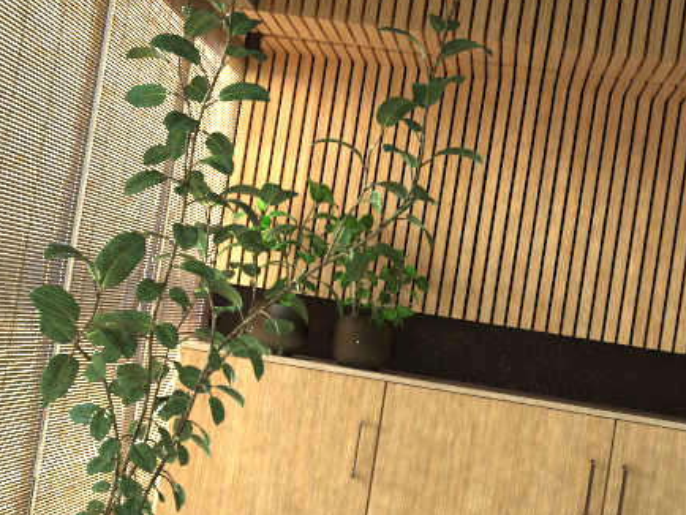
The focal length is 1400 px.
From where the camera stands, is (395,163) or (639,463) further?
(395,163)

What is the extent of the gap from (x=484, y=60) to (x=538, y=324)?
156 cm

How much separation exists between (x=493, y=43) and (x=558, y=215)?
4.52 feet

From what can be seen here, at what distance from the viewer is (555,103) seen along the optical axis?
8.27 metres

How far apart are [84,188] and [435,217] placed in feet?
10.1

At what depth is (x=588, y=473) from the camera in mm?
7544

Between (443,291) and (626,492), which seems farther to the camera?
(443,291)

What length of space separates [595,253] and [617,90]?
0.94 meters

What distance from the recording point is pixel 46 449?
5690 millimetres

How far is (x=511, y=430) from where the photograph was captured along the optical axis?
24.9 ft

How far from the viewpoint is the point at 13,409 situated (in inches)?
219

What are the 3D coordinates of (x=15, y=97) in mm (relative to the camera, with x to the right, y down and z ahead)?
(-1122, -549, 4744)

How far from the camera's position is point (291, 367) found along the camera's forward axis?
7744mm

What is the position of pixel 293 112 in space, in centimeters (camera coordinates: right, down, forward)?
(-30, -87, 843)

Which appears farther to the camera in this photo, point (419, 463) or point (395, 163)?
point (395, 163)

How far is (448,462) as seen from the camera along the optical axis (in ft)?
25.0

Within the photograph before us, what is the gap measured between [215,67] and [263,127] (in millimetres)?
1009

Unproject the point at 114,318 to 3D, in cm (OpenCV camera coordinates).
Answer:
(-86, 23, 524)

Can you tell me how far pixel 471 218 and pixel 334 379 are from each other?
133cm

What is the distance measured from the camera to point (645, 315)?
815 centimetres

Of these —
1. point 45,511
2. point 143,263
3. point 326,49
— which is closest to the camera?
point 45,511

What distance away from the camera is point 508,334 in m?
8.43

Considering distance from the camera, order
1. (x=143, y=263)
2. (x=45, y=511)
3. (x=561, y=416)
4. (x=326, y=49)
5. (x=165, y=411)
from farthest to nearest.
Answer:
1. (x=326, y=49)
2. (x=561, y=416)
3. (x=143, y=263)
4. (x=165, y=411)
5. (x=45, y=511)
